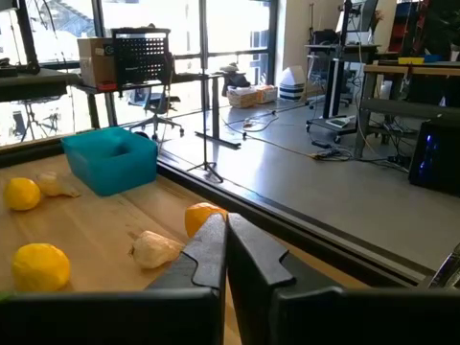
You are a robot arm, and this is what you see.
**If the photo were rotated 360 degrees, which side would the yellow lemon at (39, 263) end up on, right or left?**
left

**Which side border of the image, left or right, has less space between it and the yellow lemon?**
left

